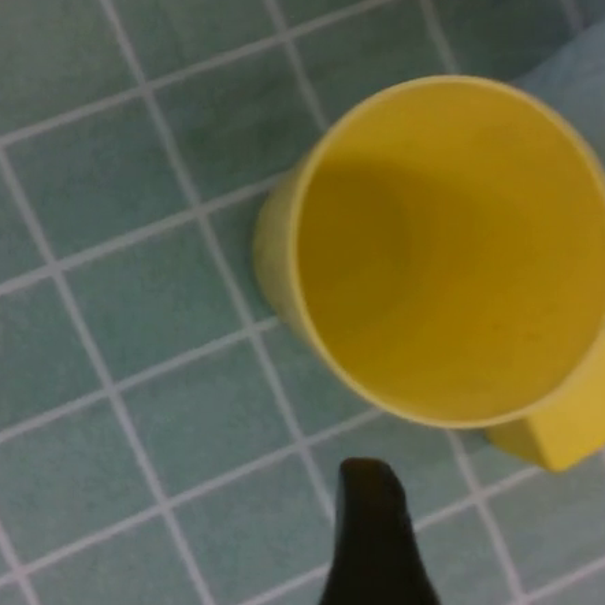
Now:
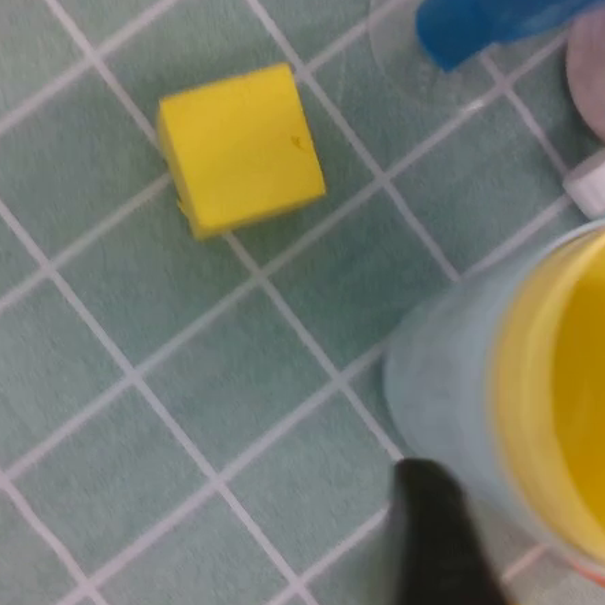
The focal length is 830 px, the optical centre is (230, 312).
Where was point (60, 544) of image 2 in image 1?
[187, 179]
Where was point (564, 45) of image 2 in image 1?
out of view
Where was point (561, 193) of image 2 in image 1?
out of view
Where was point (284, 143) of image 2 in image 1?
out of view
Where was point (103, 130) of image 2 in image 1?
out of view
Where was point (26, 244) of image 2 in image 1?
out of view
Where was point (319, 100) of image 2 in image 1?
out of view
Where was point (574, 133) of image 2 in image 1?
out of view
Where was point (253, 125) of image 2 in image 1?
out of view
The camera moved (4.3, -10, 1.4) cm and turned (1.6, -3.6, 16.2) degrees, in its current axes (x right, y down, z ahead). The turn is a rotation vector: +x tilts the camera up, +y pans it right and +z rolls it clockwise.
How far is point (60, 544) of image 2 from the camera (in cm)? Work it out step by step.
Match in image 1: (187, 179)
Lens distortion: small
With the camera's turn undone = (187, 179) rotated by (-1.6, 3.6, -16.2) degrees = (207, 213)
Disparity in y = 213 - 544 = -331 px
Pixels from centre = 213 - 312 = -99 px
Depth = (focal length * move down - pixels from centre * move ahead) / disparity = (830 * (-10) - (-99) * 1.4) / (-331) = (-8300 - (-138.6)) / (-331) = -8161.4 / (-331) = 24.7 cm
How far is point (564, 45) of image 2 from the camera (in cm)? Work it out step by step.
Match in image 1: out of view, so can't triangulate
Estimated depth ~ 27.2 cm
